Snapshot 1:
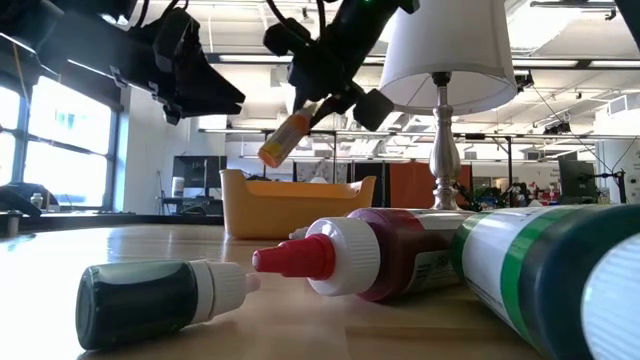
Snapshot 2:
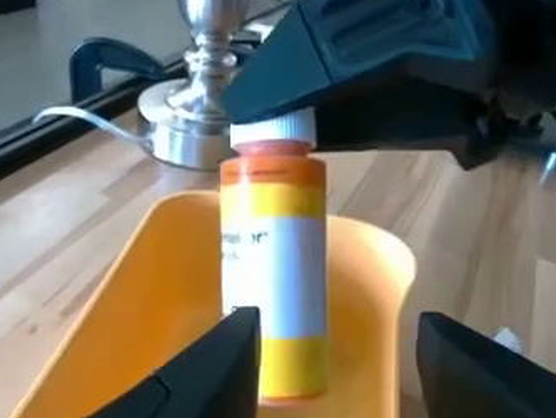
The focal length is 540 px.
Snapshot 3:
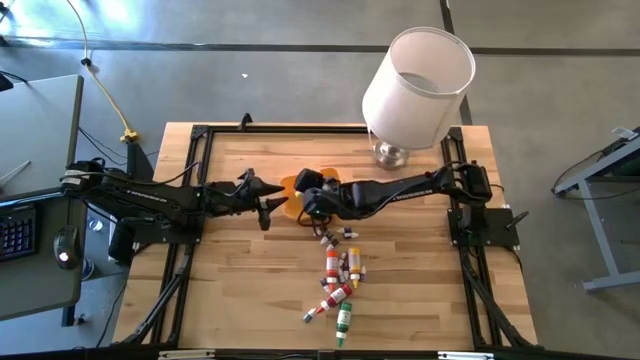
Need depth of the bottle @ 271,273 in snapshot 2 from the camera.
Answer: 15.7cm.
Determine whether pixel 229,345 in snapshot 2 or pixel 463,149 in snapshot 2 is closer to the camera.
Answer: Pixel 229,345 in snapshot 2.
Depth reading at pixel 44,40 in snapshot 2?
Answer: 322.1cm.
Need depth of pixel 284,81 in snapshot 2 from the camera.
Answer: 16.2cm.
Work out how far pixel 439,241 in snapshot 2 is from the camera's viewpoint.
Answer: 43.9cm.
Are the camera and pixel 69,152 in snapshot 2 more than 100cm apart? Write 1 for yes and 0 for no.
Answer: 0
